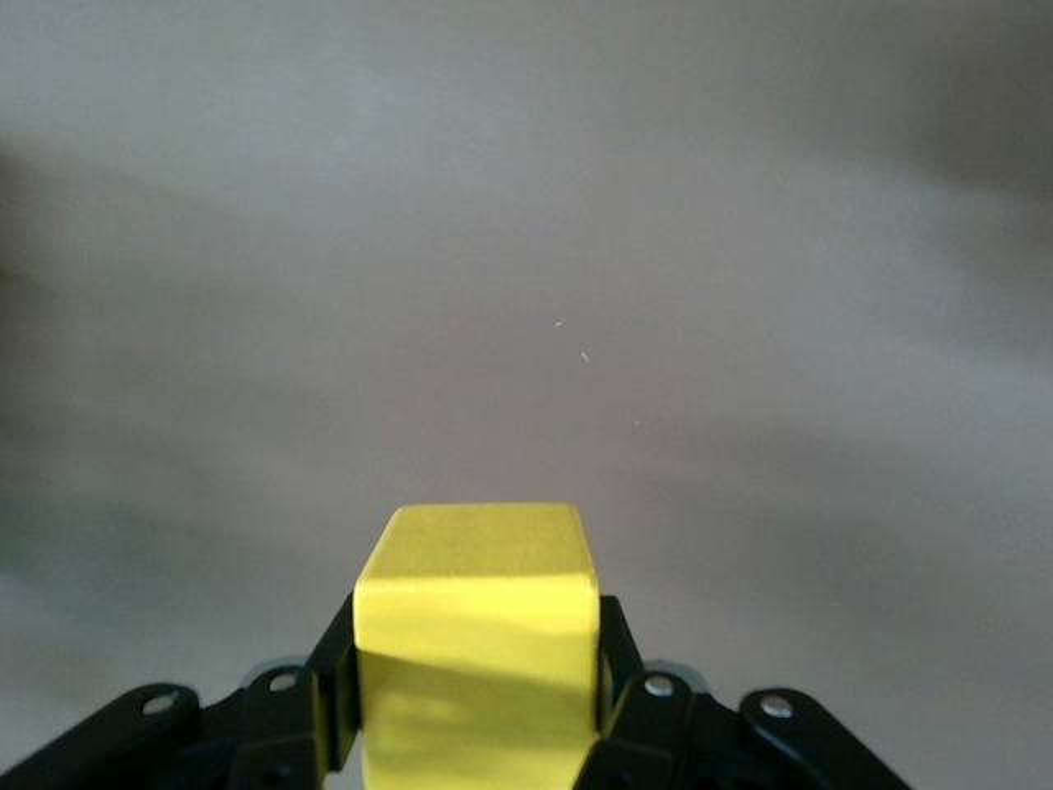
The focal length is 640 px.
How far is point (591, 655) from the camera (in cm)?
12.8
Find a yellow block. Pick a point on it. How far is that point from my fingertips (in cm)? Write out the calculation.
Where the fingertips would meet: pixel (488, 629), depth ≈ 16.4 cm
Yellow block: pixel (477, 596), depth ≈ 12.6 cm
Ahead = object depth - fingertip depth = 12.6 - 16.4 = -3.8 cm
Right of the fingertips ≈ 0.0 cm
Down from the fingertips ≈ -2.0 cm
Total distance = sqrt(ahead^2 + right^2 + down^2) = sqrt((-3.8)^2 + 0.0^2 + (-2.0)^2) = 4.3 cm
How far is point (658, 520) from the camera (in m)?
0.479
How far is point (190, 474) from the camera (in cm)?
51.5
